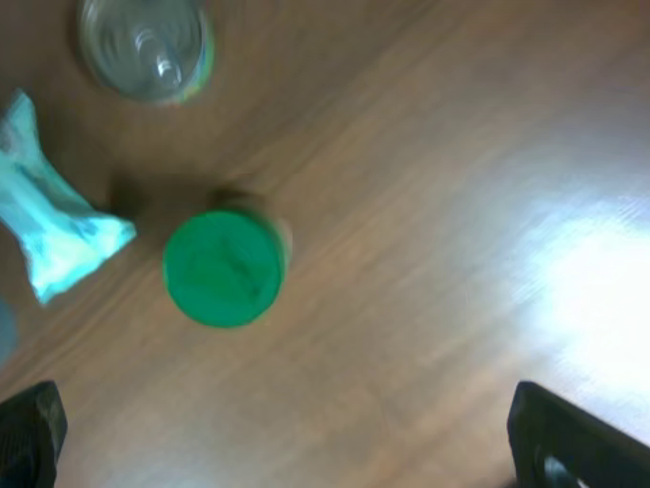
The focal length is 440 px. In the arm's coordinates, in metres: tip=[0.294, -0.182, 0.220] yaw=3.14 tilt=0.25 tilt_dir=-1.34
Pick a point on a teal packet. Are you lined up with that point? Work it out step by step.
Teal packet: pixel (71, 236)
Where the gripper would land: (309, 234)
Gap right in the image ≈ -0.156 m
Gap up in the image ≈ 0.003 m
Image right, in the arm's axes = (cos(yaw), sin(yaw)) = (cos(3.14), sin(3.14)) = (-1.000, 0.002)
Image up, in the arm's axes = (-sin(yaw), cos(yaw)) = (-0.002, -1.000)
Move = gap right × image right + gap up × image up = -0.156 × (-1.000, 0.002) + 0.003 × (-0.002, -1.000) = (0.156, -0.003) m
New position = tip + move = (0.294, -0.182) + (0.156, -0.003) = (0.450, -0.185) m
Length of the move = √(0.156² + (-0.003)²) = 0.156 m
Lined up (within 0.02 m)? 0.156 ≥ 0.02, so no
